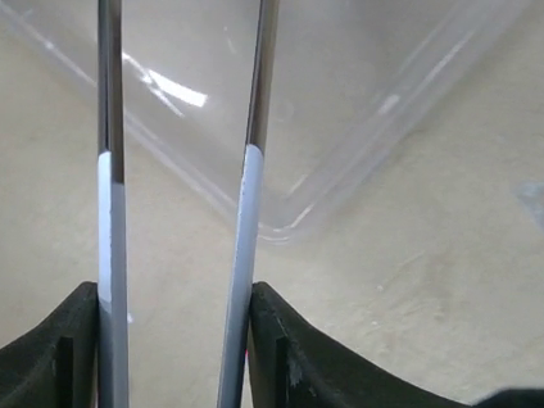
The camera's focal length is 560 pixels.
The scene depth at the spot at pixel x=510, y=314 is 0.294 metres.
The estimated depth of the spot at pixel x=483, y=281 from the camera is 0.293 metres.
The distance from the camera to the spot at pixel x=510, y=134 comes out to 0.281 metres.
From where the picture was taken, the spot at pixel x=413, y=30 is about 0.278 metres away.
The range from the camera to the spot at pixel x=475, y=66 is 0.278 metres.
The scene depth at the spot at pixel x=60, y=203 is 0.315 metres.
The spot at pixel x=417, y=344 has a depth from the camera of 0.303 metres.
